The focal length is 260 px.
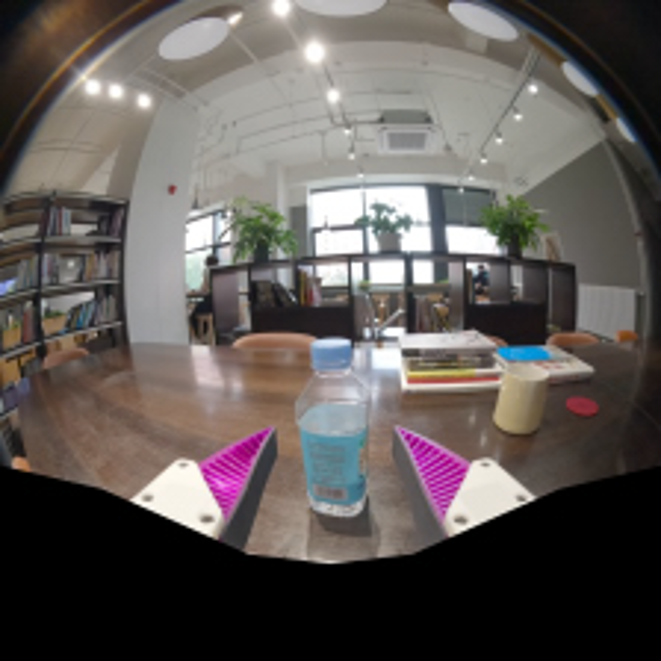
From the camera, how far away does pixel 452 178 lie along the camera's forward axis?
479.3 centimetres

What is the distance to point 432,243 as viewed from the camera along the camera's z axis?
18.220 ft

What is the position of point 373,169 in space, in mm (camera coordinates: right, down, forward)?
(963, -3683, 5069)

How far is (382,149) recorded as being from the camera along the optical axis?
316.2 centimetres

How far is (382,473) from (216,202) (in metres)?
7.118

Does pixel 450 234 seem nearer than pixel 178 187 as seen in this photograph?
No

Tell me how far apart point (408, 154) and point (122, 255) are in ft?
19.409

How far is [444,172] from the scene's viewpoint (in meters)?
4.717

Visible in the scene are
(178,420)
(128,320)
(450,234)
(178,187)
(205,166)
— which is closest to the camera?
(178,420)

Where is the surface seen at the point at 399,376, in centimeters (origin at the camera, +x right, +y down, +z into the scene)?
(16.5, 11.2, 60.3)

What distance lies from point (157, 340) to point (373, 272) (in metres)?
4.686

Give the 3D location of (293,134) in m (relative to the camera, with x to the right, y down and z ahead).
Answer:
(-0.723, -3.734, 3.835)

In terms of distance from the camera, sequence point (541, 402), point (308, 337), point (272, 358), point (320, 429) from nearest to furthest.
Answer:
point (320, 429), point (541, 402), point (272, 358), point (308, 337)

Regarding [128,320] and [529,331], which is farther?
[128,320]

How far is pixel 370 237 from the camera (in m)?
5.777

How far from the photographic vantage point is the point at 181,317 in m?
2.702

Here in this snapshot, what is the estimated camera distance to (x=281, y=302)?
6.112 ft

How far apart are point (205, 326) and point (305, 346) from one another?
105.20 inches

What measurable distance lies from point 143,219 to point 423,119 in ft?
12.003

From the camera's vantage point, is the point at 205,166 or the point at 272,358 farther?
the point at 205,166

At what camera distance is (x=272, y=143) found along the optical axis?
4.067m

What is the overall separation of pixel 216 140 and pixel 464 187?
575.4 centimetres

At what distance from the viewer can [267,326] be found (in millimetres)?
1830
